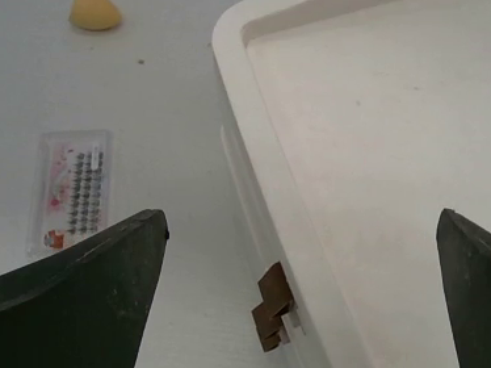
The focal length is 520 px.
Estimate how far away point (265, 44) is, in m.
0.268
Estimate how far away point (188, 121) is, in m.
0.516
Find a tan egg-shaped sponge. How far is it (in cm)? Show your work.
Pixel: (95, 12)
Opposite edges: (73, 5), (121, 17)
Apparent span = sqrt((121 - 73)**2 + (17 - 5)**2) = 49 px
Real span ~ 4.9 cm
Depth = focal length * real span / apparent span = 520 * 4.9 / 49 = 52.0 cm
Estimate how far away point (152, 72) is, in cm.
53.6
